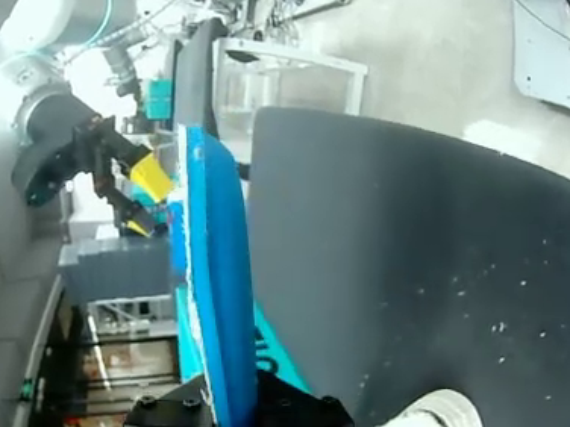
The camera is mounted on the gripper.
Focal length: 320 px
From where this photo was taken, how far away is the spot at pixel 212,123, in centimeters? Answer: 114.1
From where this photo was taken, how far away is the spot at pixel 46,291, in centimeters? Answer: 369.5
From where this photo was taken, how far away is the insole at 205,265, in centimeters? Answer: 7.3
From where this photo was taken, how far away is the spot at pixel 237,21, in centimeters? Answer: 272.2
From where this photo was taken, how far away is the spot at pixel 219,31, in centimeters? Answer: 105.4
